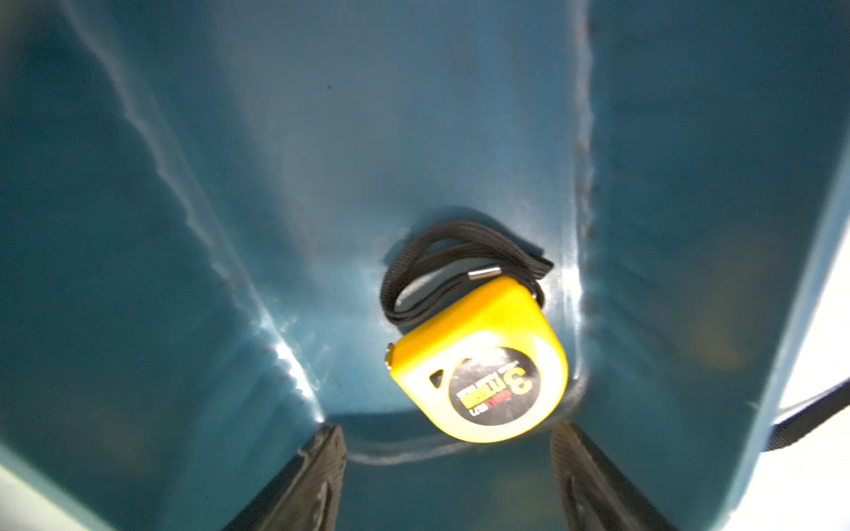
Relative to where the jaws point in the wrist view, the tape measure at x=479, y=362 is 15 millimetres up.
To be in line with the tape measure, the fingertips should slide 15 millimetres right.
